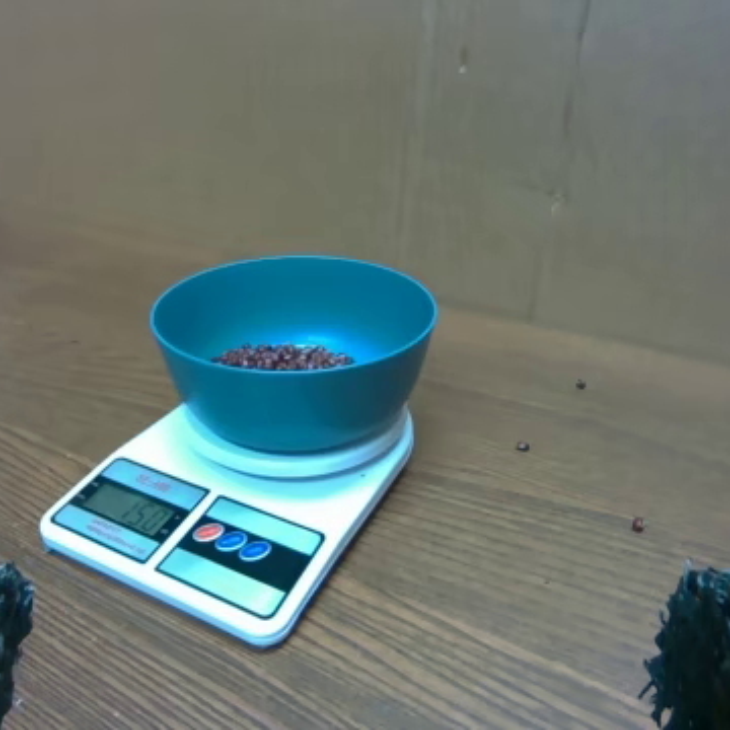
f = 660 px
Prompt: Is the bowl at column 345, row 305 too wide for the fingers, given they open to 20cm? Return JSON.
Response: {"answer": false}

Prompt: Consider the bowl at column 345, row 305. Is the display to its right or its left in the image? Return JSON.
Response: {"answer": "left"}

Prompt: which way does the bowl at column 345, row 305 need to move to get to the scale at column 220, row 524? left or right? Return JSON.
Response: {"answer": "left"}

